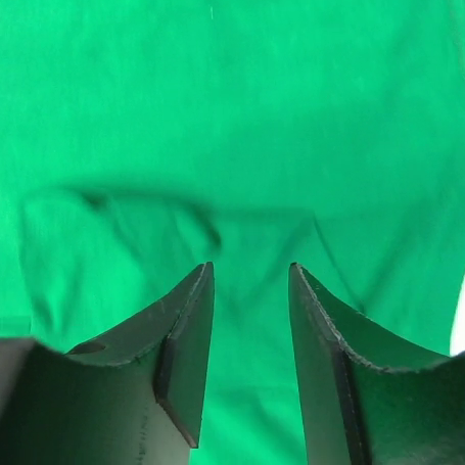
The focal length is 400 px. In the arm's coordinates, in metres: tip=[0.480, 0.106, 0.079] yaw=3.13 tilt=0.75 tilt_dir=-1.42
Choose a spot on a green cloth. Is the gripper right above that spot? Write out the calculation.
Green cloth: at (126, 130)
Where the gripper would land: (269, 245)
Error right in the picture ≈ -0.074 m
Error up in the picture ≈ 0.059 m
Picture right, in the arm's axes = (cos(yaw), sin(yaw)) = (cos(3.13), sin(3.13)) = (-1.000, 0.012)
Picture up, in the arm's axes = (-sin(yaw), cos(yaw)) = (-0.012, -1.000)
Move = error right * picture right + error up * picture up = -0.074 * (-1.000, 0.012) + 0.059 * (-0.012, -1.000) = (0.073, -0.060) m
Goal = tip + move = (0.480, 0.106) + (0.073, -0.060) = (0.553, 0.046) m
Distance to move = sqrt(0.073^2 + (-0.060)^2) = 0.094 m
Lined up (within 0.02 m)? 0.094 >= 0.02, so no
